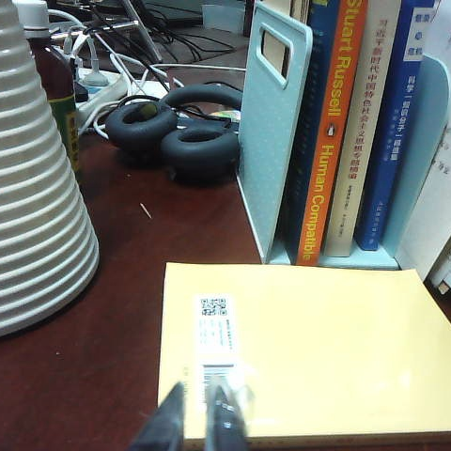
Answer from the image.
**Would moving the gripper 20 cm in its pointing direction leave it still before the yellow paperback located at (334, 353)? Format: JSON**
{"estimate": false}

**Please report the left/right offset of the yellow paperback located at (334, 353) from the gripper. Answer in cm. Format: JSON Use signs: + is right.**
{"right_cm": 6.6}

